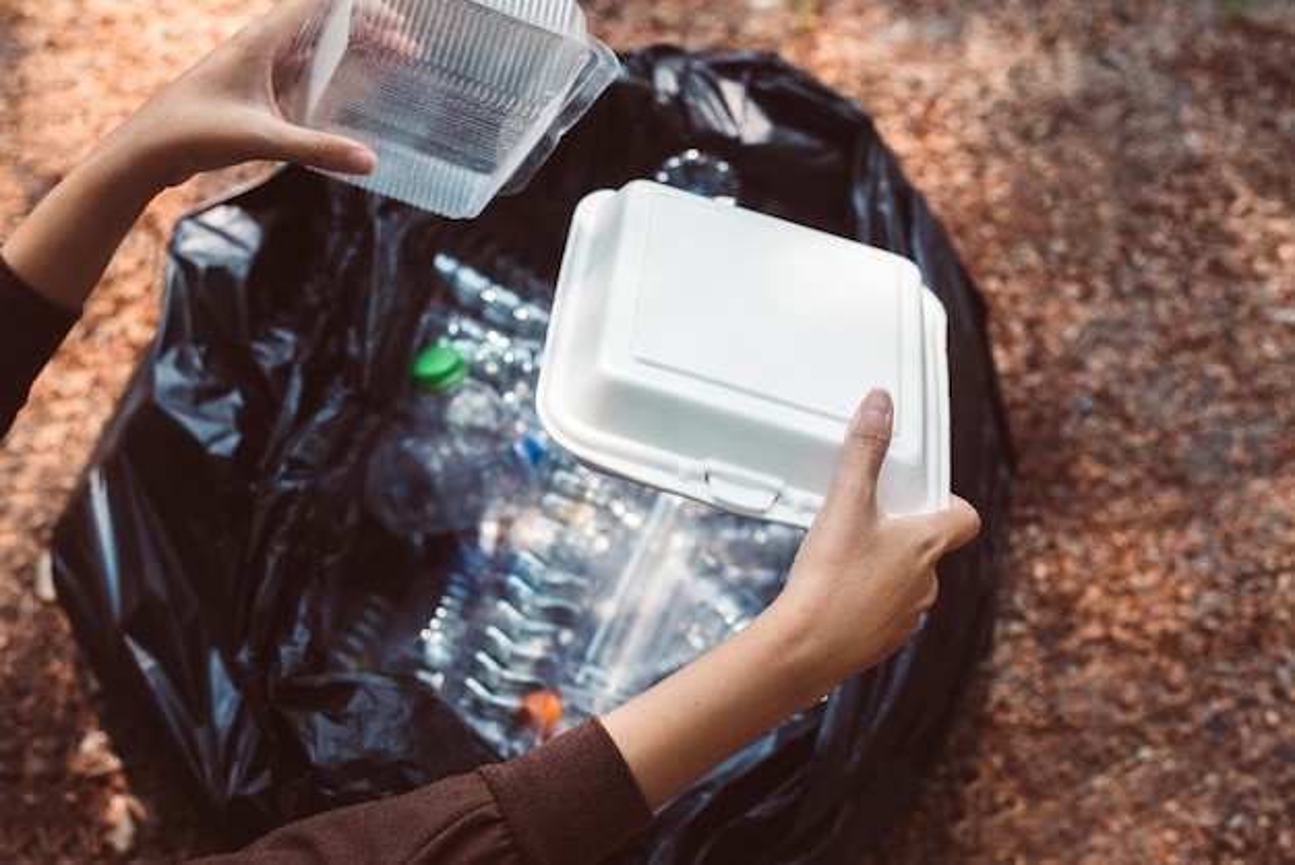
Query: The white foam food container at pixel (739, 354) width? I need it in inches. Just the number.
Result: 7.9
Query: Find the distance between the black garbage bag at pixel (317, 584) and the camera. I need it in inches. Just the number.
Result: 40.0
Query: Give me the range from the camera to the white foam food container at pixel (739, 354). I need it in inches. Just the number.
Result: 35.1
